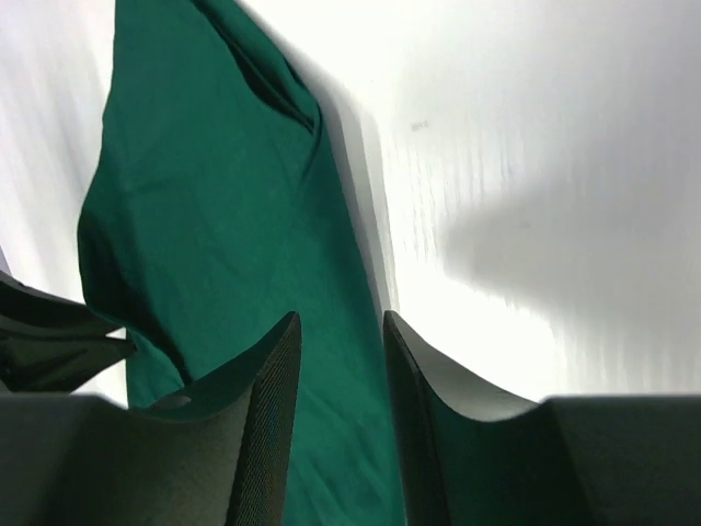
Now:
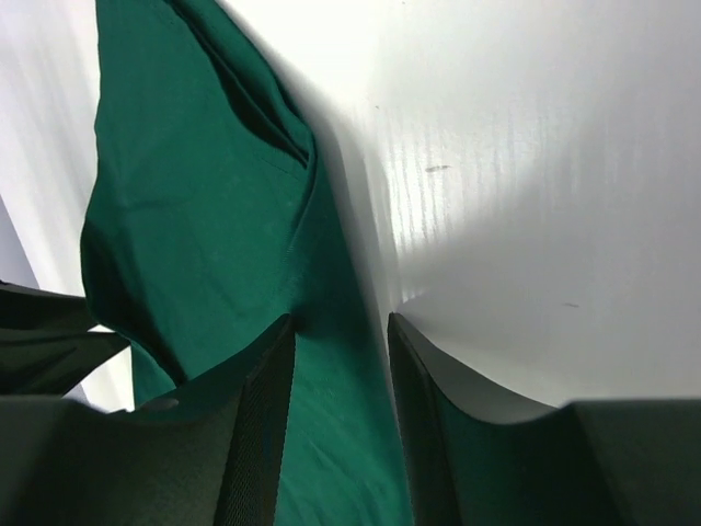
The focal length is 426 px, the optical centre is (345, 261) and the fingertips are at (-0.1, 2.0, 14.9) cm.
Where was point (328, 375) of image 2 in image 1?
[329, 313]
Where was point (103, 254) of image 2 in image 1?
[102, 245]
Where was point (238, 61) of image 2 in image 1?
[253, 49]
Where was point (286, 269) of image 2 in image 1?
[288, 228]
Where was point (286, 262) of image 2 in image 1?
[288, 222]
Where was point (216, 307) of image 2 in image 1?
[218, 276]
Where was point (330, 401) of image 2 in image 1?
[329, 338]
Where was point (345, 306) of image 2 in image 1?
[343, 257]
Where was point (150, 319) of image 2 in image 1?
[147, 301]
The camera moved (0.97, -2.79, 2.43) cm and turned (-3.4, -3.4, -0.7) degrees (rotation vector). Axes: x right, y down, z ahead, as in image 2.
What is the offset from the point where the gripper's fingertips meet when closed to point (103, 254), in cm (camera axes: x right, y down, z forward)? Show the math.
Match in image 1: (102, 245)
Lens distortion: small
With the camera's turn undone = (102, 245) rotated by (3.4, 3.4, 0.7) degrees = (134, 218)
Parallax in y = 218 - 254 = -36 px
Pixels from centre = 218 - 261 = -43 px
Depth = (focal length * move down - pixels from centre * move ahead) / parallax = (426 * (-2.79) - (-43) * 2.43) / (-36) = (-1188.54 - (-104.49)) / (-36) = -1084.05 / (-36) = 30.1 cm
Right of the camera: about -17.3 cm
Down from the camera: about -0.5 cm
Offset = (right, down, depth) - fingertips = (-17.3, -0.5, 30.1) - (-0.1, 2.0, 14.9) = (-17.2, -2.5, 15.2) cm
Between the fingers? no
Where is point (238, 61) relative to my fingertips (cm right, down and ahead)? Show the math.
Match in image 1: (253, 49)
Lens distortion: small
With the camera's turn undone = (253, 49) rotated by (3.4, 3.4, 0.7) degrees = (279, 18)
Parallax in y = 18 - 61 = -43 px
Pixels from centre = 18 - 261 = -243 px
Depth = (focal length * move down - pixels from centre * move ahead) / parallax = (426 * (-2.79) - (-243) * 2.43) / (-43) = (-1188.54 - (-590.49)) / (-43) = -598.05 / (-43) = 13.9 cm
Right of the camera = (x - centre x) * depth / focal length = (238 - 345) * 13.9 / 426 = -3.5 cm
Down from the camera = (y - centre y) * depth / focal length = (61 - 261) * 13.9 / 426 = -6.5 cm
Offset = (right, down, depth) - fingertips = (-3.5, -6.5, 13.9) - (-0.1, 2.0, 14.9) = (-3.4, -8.5, -1.0) cm
Between the fingers? no
